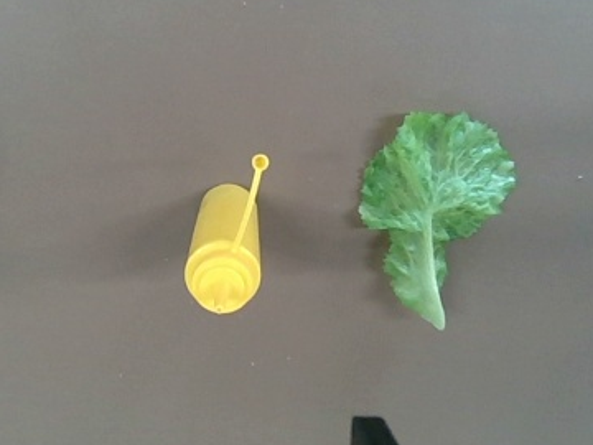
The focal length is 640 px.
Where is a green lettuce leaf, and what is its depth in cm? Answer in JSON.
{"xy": [429, 196], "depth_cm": 50.2}
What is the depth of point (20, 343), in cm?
58.0
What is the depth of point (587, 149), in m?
0.51
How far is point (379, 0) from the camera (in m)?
0.48
